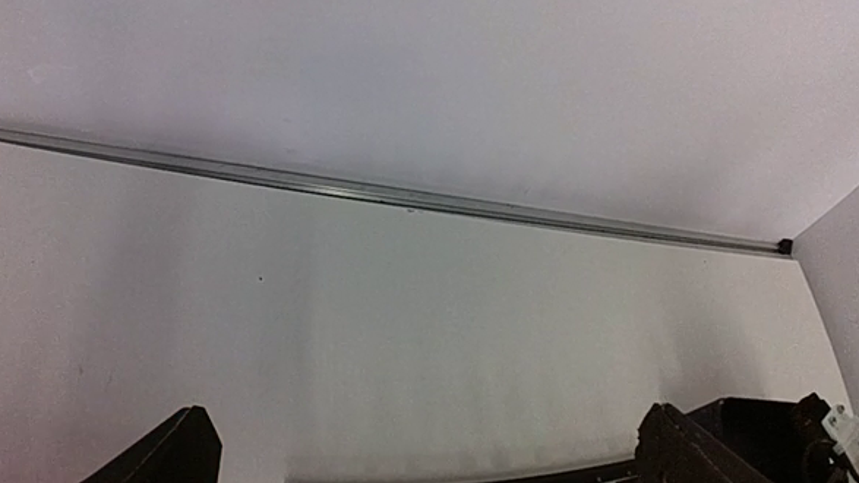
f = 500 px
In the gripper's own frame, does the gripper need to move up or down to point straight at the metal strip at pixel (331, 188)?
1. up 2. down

2

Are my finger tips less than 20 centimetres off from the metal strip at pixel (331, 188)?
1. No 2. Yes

1

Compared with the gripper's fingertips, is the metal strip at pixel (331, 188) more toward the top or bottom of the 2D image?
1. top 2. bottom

1

